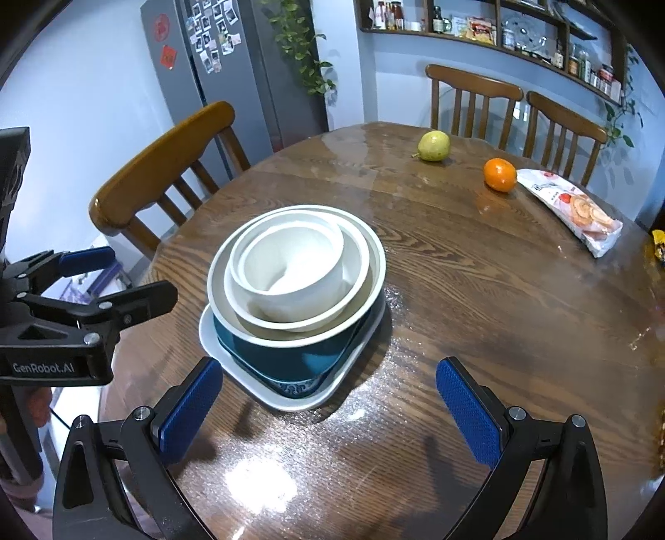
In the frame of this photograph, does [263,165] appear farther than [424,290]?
Yes

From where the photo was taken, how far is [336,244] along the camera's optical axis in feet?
0.60

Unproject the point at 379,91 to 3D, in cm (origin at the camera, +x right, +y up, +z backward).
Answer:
(27.7, 107.6, -111.6)

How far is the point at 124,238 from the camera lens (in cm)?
127.2

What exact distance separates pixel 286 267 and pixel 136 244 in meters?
0.30

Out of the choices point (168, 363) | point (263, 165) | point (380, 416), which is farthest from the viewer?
point (263, 165)

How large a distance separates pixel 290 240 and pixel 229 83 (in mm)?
1159

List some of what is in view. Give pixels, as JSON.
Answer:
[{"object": "fridge", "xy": [233, 71]}]

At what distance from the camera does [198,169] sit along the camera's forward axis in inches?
19.05

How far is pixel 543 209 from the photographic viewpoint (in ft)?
1.01

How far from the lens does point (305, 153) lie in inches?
18.37

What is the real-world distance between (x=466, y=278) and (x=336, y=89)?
4.322 ft

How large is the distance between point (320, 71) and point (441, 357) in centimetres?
142.5

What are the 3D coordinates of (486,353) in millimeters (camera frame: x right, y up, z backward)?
(144, -63, -199)

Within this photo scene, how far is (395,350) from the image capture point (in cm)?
21.5

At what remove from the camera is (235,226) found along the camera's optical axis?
347 mm

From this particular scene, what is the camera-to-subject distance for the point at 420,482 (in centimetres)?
14.4

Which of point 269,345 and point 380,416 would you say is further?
point 380,416
